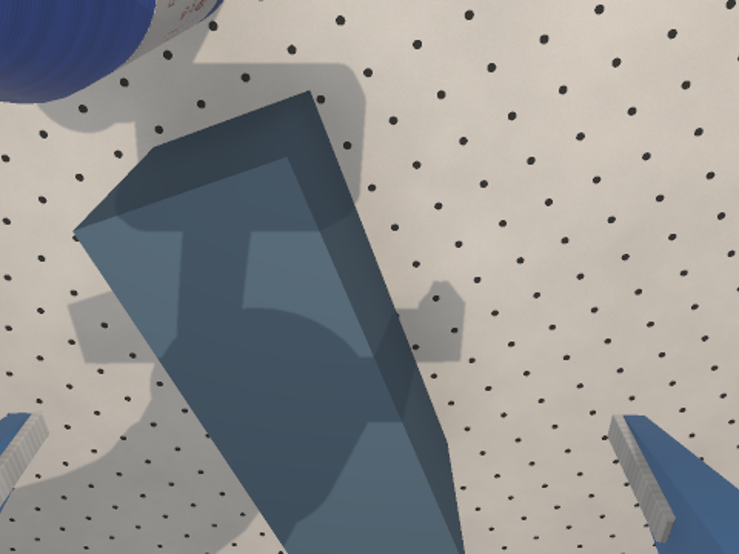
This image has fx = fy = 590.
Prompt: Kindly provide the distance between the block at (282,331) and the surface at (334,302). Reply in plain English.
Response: It's about 19 mm.

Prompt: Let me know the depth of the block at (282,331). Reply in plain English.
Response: Around 178 mm.

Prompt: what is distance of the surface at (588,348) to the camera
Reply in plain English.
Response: It's about 272 mm away.

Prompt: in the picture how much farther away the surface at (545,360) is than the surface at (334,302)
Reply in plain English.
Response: Around 102 mm, I think.

